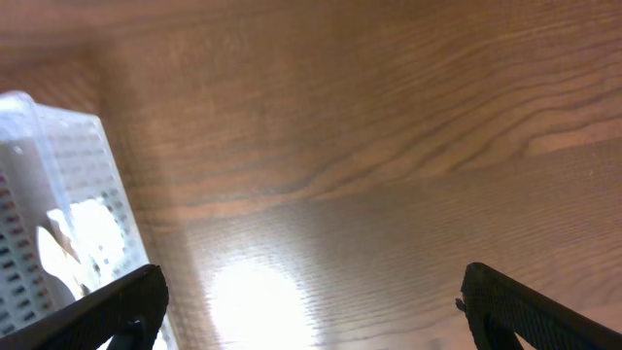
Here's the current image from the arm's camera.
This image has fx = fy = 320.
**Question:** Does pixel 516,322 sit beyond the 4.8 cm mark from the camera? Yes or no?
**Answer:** yes

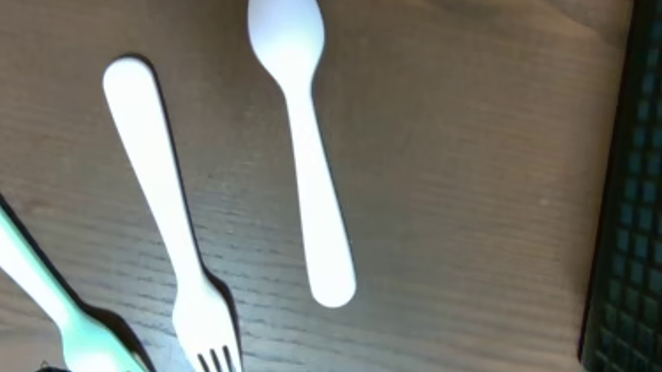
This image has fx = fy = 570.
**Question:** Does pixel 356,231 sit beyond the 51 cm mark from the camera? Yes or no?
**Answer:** no

